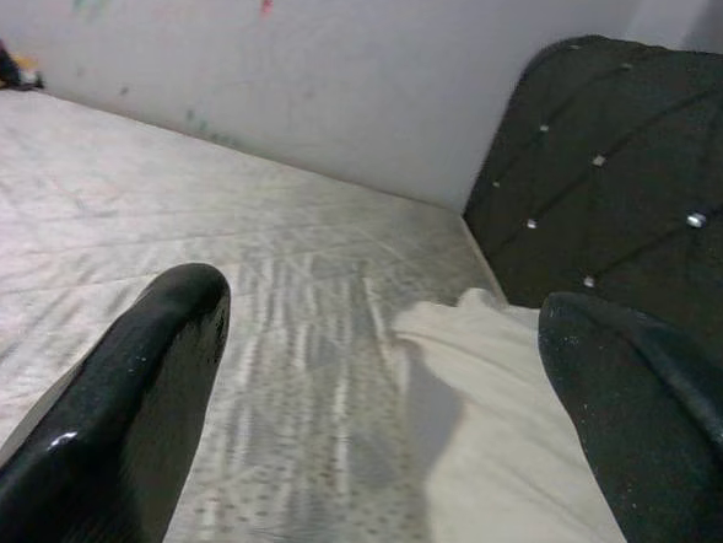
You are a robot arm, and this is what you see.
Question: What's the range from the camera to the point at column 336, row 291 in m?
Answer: The point at column 336, row 291 sits about 0.958 m away.

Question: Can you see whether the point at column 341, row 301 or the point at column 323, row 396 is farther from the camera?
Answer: It would be the point at column 341, row 301.

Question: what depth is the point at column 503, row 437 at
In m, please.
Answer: 0.528 m or so.

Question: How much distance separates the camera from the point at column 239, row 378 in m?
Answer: Approximately 0.684 m.

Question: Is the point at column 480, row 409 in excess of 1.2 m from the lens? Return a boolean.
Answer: false

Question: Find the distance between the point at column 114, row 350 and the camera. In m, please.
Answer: About 0.068 m.

